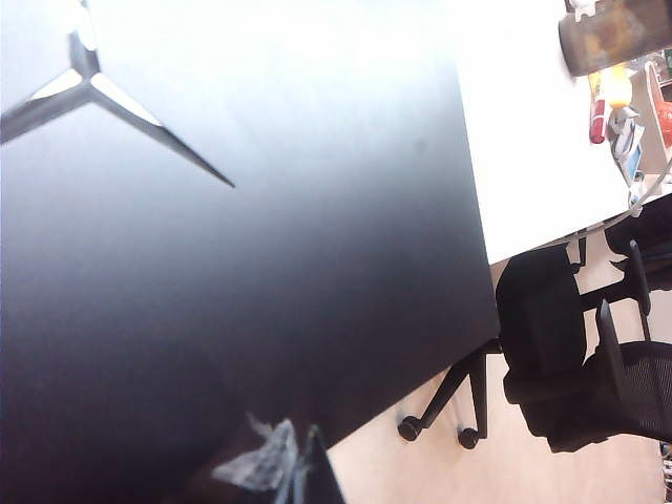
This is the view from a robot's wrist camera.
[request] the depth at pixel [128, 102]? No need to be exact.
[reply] Around 4 in.
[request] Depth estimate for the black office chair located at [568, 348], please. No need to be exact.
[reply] Around 52 in.
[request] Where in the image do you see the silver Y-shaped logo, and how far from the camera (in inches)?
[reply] [90, 90], 4 in
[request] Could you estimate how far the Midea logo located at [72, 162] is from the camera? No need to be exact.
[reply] The camera can't see the Midea logo from here.
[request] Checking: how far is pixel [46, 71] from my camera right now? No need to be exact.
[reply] Around 4 in.
